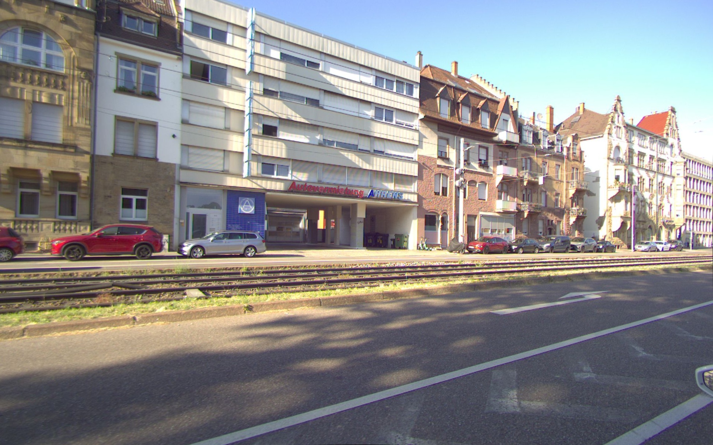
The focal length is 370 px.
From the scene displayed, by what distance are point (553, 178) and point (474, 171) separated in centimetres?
1477

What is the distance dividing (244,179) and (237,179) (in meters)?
0.50

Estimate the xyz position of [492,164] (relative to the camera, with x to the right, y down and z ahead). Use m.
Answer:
(14.39, -6.27, 39.47)

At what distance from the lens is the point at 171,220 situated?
2269 cm

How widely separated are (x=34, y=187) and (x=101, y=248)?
6.36 meters

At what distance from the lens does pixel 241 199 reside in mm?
25011

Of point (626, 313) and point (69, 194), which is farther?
point (69, 194)

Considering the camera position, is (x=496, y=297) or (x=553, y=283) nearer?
(x=496, y=297)

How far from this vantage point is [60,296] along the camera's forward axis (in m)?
7.65

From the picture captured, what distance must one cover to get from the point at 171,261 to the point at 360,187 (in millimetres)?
17477

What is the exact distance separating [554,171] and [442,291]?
154 feet

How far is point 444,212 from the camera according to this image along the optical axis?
3581 cm

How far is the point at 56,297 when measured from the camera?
7.61 metres

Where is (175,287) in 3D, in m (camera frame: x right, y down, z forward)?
(-4.45, 1.46, 8.86)

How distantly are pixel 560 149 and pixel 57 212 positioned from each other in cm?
5107

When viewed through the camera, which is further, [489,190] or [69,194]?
[489,190]

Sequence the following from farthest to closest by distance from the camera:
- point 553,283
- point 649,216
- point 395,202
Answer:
1. point 649,216
2. point 395,202
3. point 553,283

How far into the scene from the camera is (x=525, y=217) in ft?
141

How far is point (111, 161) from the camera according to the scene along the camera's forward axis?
21.1 meters

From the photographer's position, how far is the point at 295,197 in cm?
3033

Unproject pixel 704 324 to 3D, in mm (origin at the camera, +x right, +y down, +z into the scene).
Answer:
(5524, 1528, 5850)

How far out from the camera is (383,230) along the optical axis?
121ft

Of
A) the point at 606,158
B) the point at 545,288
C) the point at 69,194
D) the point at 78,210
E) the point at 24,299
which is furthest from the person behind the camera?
the point at 606,158
